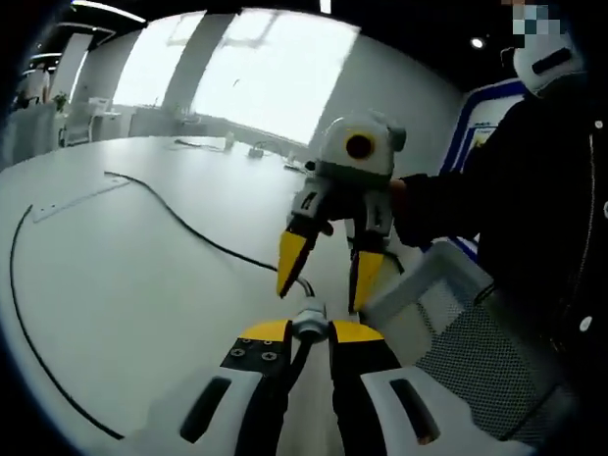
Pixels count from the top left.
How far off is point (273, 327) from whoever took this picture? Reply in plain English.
The camera is separated from point (273, 327) by 10.1 centimeters.

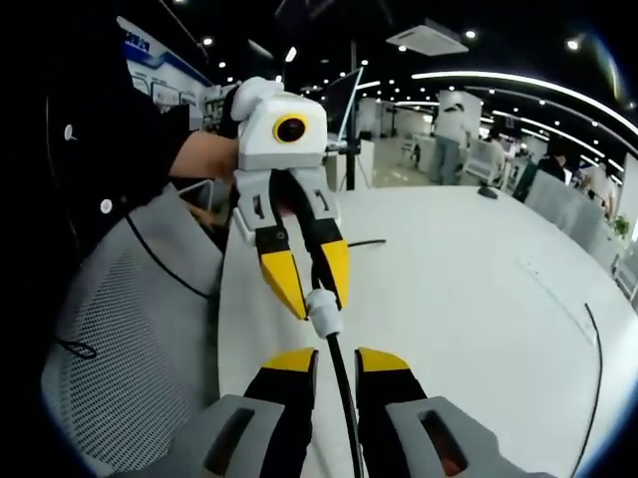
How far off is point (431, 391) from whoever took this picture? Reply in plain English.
The camera is separated from point (431, 391) by 16.0 centimeters.

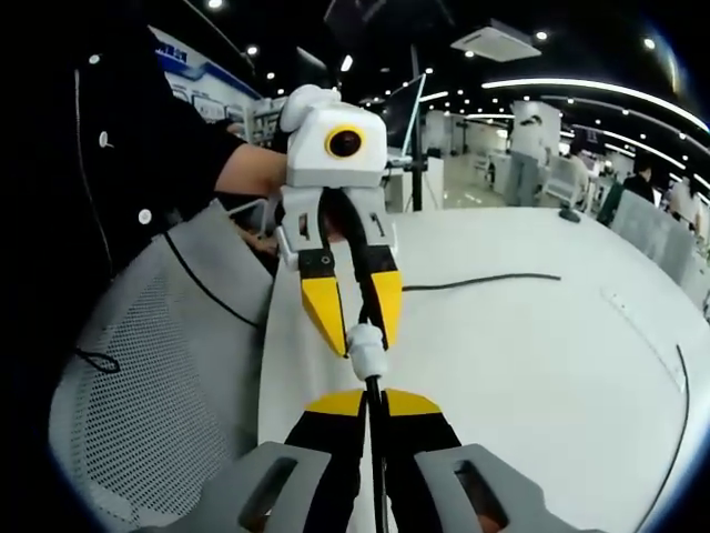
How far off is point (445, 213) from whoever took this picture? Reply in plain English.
The camera is separated from point (445, 213) by 60.6 centimeters.

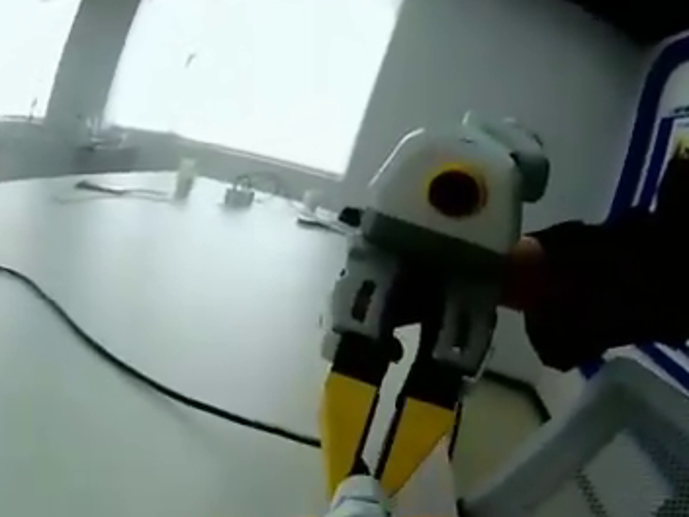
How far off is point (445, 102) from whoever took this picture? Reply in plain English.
The camera is separated from point (445, 102) by 221.4 centimeters.

